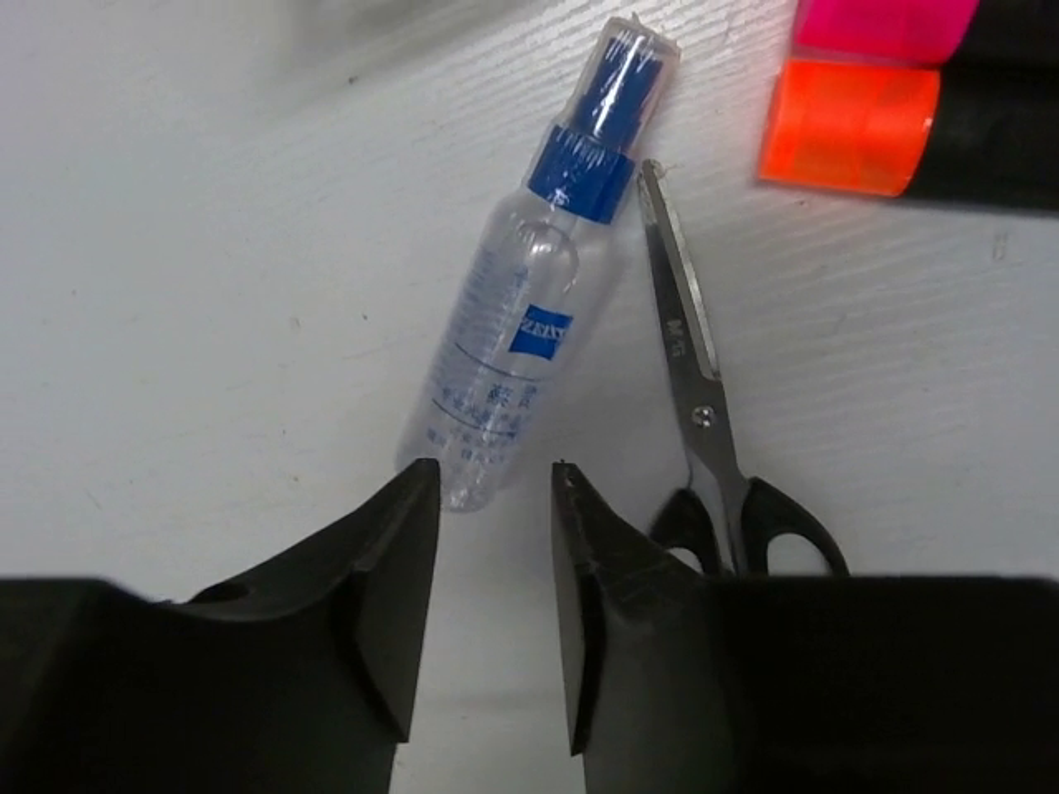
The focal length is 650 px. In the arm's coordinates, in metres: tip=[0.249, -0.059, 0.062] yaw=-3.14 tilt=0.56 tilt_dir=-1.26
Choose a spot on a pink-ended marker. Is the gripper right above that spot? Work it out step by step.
Pink-ended marker: at (914, 32)
Where the gripper would land: (518, 427)
Gap right in the image ≈ 0.083 m
Gap up in the image ≈ 0.094 m
Image right, in the arm's axes = (cos(yaw), sin(yaw)) = (cos(-3.14), sin(-3.14)) = (-1.000, -0.002)
Image up, in the arm's axes = (-sin(yaw), cos(yaw)) = (0.002, -1.000)
Move = gap right × image right + gap up × image up = 0.083 × (-1.000, -0.002) + 0.094 × (0.002, -1.000) = (-0.083, -0.094) m
Target = tip + move = (0.249, -0.059) + (-0.083, -0.094) = (0.166, -0.153) m
Length of the move = √((-0.083)² + (-0.094)²) = 0.125 m
Lined up (within 0.02 m)? 0.125 ≥ 0.02, so no
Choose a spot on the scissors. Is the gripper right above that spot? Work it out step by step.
Scissors: at (755, 513)
Where the gripper would land: (518, 427)
Gap right in the image ≈ 0.068 m
Gap up in the image ≈ -0.031 m
Image right, in the arm's axes = (cos(yaw), sin(yaw)) = (cos(-3.14), sin(-3.14)) = (-1.000, -0.002)
Image up, in the arm's axes = (-sin(yaw), cos(yaw)) = (0.002, -1.000)
Move = gap right × image right + gap up × image up = 0.068 × (-1.000, -0.002) + (-0.031) × (0.002, -1.000) = (-0.068, 0.031) m
Target = tip + move = (0.249, -0.059) + (-0.068, 0.031) = (0.181, -0.028) m
Length of the move = √((-0.068)² + 0.031²) = 0.075 m
Lined up (within 0.02 m)? 0.075 ≥ 0.02, so no
